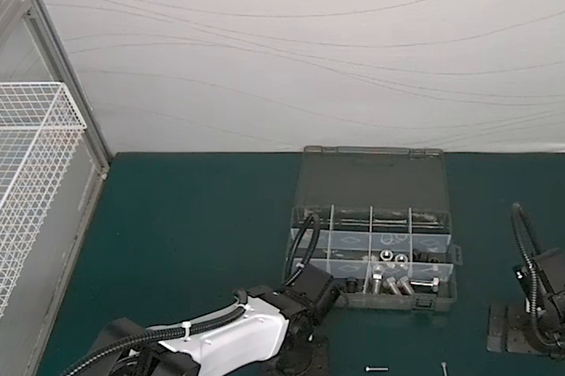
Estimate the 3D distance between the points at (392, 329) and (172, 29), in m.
0.665
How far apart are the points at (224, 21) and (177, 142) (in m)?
0.337
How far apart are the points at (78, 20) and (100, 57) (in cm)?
8.3
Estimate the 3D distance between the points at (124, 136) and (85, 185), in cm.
13.2
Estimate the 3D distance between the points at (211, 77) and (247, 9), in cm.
16.4
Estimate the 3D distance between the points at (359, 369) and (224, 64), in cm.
61.6
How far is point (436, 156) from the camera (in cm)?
125.0
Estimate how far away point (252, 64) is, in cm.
109.3
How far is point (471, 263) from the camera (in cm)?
102.3
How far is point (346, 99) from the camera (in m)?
1.152
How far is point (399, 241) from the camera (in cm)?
108.0
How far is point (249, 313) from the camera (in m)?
0.630
